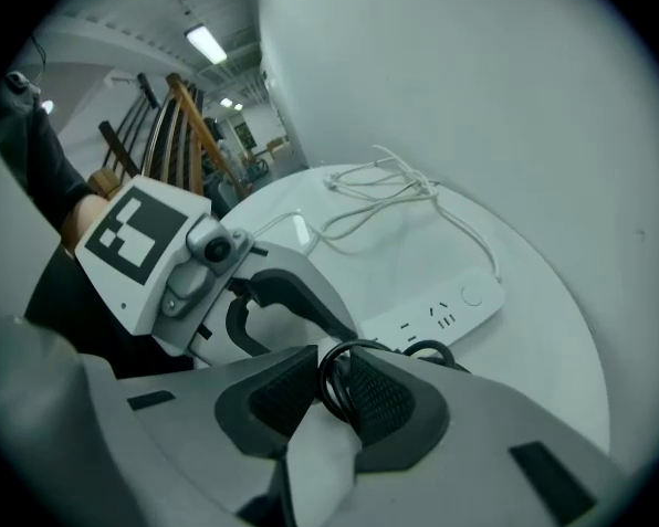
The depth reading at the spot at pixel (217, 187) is 1.580 m.
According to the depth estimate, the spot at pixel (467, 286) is 0.134 m from the camera.
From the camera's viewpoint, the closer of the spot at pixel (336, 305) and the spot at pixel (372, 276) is the spot at pixel (336, 305).
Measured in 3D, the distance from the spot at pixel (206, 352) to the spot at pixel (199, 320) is 0.021 m.
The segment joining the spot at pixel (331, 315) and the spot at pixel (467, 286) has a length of 0.134 m.
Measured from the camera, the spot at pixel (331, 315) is 0.119 m away.
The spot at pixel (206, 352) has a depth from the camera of 0.083 m.
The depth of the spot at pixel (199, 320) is 0.088 m.
